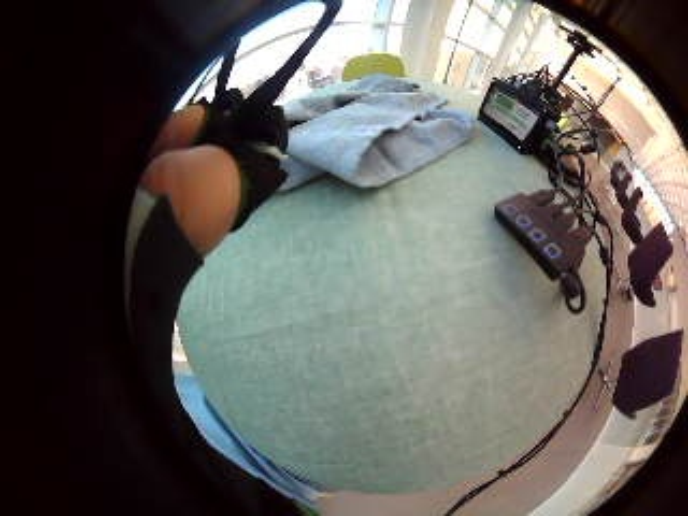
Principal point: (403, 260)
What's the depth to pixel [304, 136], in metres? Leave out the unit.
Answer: 0.130
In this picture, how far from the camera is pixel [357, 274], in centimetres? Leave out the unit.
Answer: 13.4
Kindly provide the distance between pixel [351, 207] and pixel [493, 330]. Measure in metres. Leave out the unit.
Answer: 0.165
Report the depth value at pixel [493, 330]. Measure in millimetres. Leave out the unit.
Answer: 125
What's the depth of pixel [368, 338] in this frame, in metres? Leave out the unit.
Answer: 0.118
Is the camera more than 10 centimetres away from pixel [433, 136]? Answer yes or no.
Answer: Yes
